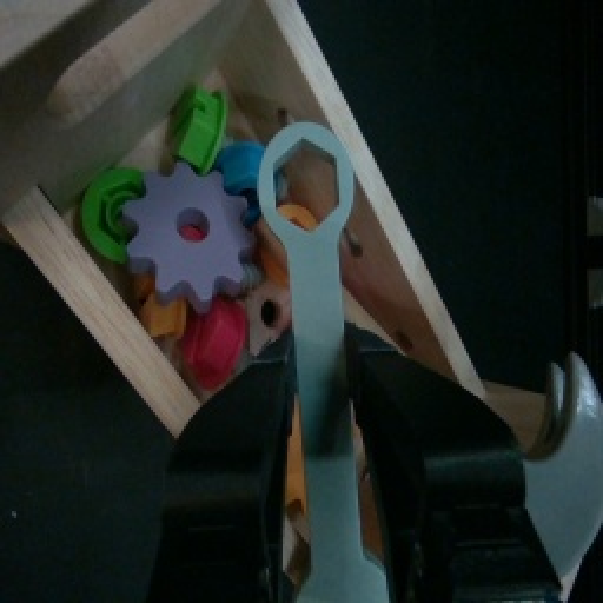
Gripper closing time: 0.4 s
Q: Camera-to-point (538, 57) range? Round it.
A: ~0.33 m
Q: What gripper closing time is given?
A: 0.4 s
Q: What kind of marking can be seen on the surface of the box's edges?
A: The edges show a natural wood grain.
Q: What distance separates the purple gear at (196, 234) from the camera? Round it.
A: ~0.17 m
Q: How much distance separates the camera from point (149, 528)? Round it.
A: ~0.19 m
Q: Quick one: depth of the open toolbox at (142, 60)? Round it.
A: ~0.11 m
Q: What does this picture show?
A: A black gripper holds a pale blue-green toy wrench over an open wooden box containing colorful toy parts, including a purple gear.
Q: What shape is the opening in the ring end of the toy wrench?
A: The opening is a hexagon.
